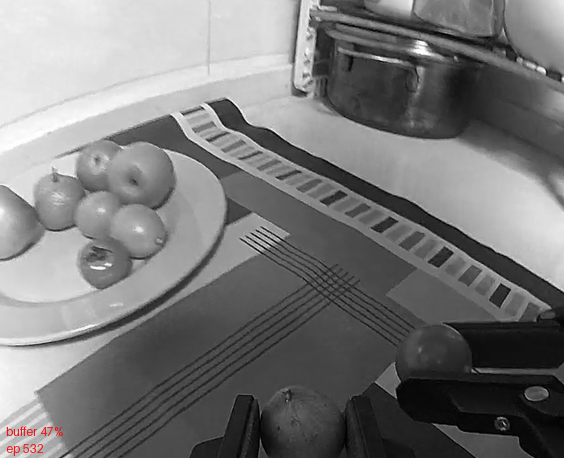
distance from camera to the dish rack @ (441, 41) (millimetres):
377
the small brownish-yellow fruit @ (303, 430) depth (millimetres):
103
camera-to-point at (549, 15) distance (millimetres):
289
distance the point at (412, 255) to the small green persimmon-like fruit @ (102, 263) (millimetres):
198
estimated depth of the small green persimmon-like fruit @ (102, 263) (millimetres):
216
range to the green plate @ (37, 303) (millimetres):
212
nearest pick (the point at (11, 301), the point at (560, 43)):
point at (11, 301)
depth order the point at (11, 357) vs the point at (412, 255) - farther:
point at (412, 255)
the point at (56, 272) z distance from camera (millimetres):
239
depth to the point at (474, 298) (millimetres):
244
